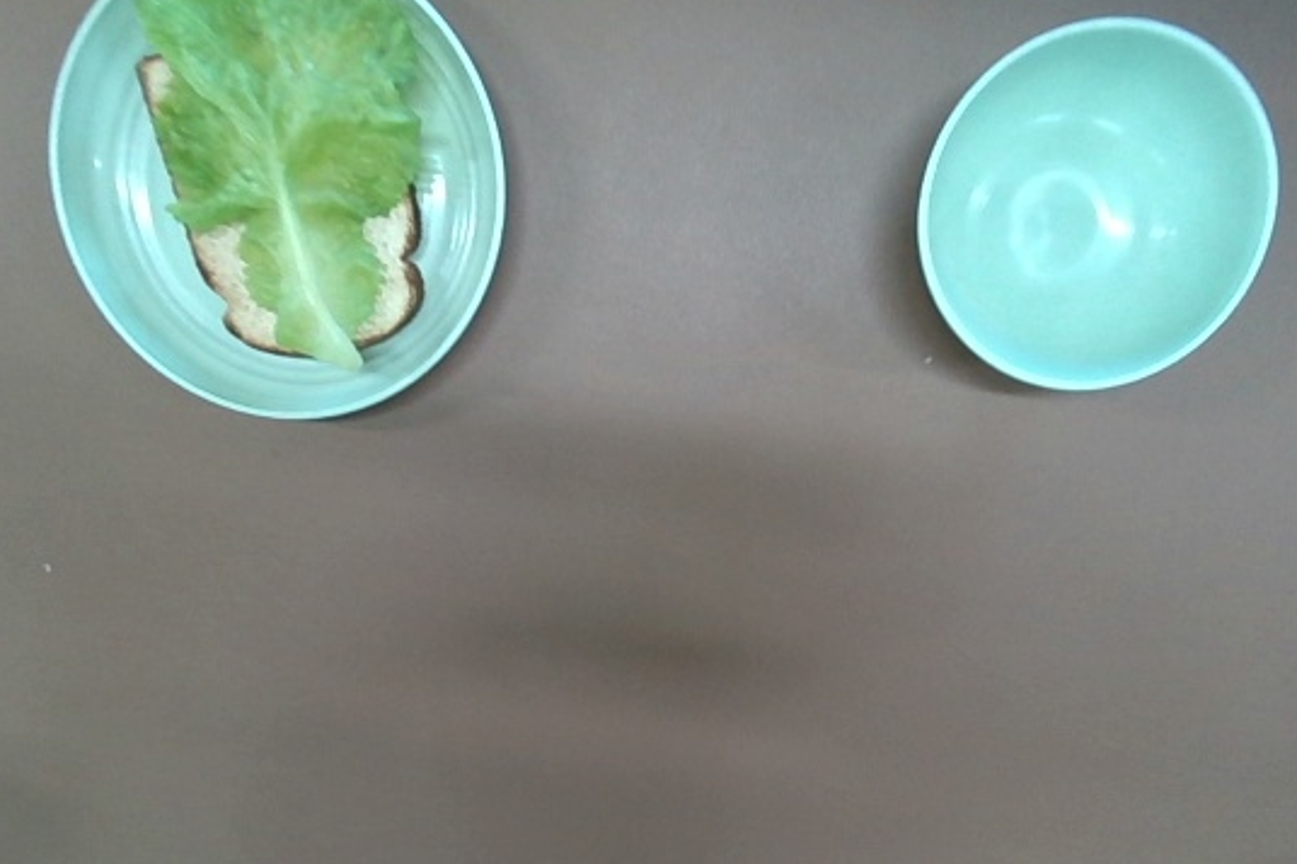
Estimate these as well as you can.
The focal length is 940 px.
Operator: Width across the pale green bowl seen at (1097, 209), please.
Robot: 5.2 inches
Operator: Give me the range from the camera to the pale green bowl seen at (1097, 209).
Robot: 15.3 inches
